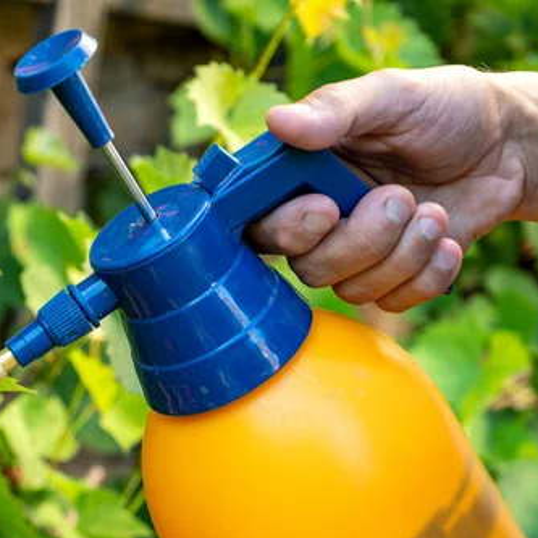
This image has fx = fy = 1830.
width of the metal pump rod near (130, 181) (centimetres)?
0.5 cm
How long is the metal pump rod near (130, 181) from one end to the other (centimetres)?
3.4 cm
